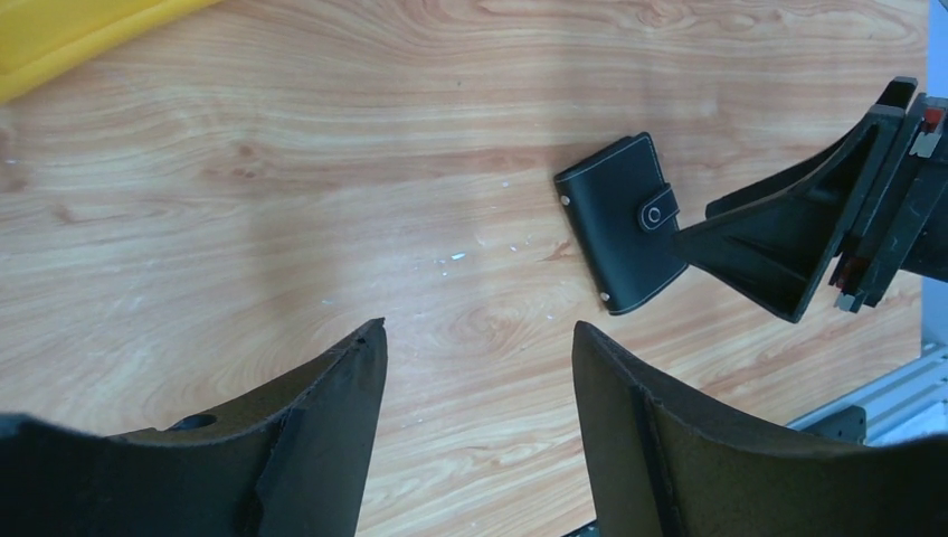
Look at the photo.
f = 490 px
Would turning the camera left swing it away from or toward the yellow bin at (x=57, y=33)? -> toward
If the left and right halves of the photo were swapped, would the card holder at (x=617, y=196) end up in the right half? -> no
